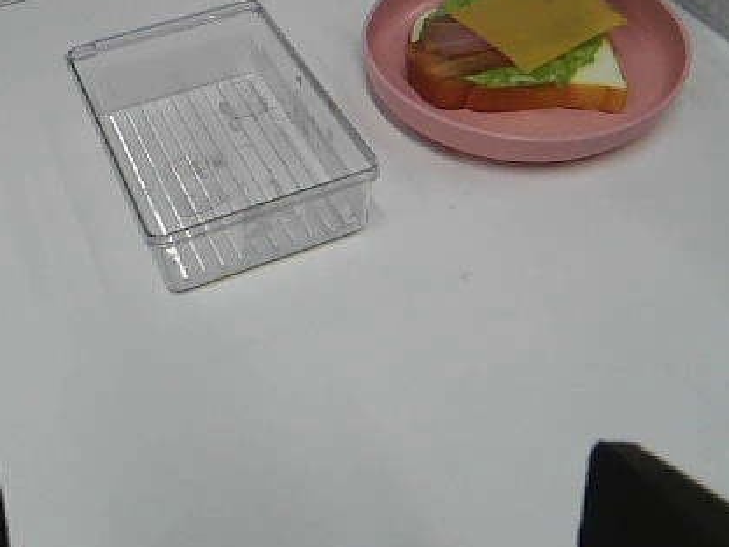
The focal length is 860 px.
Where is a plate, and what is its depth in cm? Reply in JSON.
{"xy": [651, 44], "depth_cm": 58.1}
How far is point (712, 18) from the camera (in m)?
0.62
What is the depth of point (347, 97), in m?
0.59
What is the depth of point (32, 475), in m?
0.41
